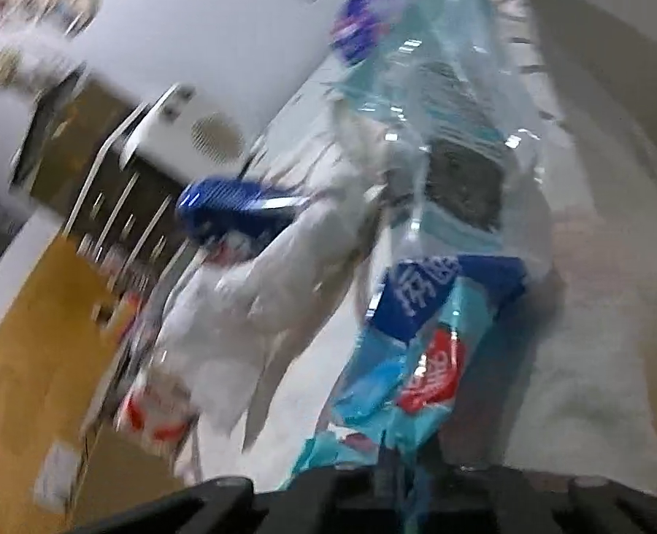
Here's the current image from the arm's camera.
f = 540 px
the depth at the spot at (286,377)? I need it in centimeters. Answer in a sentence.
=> The depth of the spot at (286,377) is 31.9 cm.
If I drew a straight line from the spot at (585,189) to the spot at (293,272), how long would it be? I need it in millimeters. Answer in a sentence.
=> distance from the spot at (585,189) to the spot at (293,272) is roughly 170 mm
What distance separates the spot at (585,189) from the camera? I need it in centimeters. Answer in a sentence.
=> In this image, the depth of the spot at (585,189) is roughly 21.5 cm.
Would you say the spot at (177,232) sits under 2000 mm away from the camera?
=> yes
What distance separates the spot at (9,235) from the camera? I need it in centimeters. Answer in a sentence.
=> From the viewpoint of this photo, the spot at (9,235) is 150.7 cm away.
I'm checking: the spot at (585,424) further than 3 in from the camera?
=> yes
